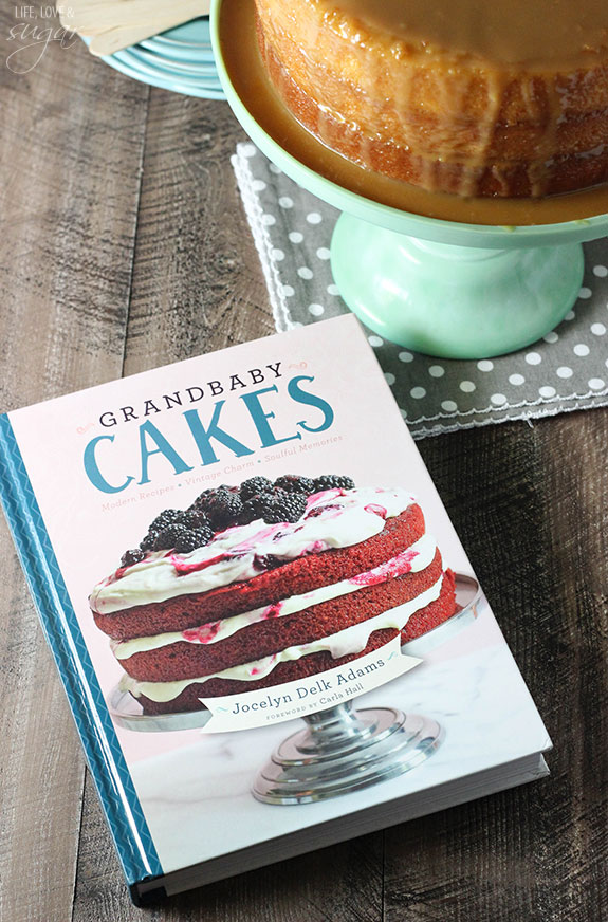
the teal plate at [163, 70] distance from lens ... 104 cm
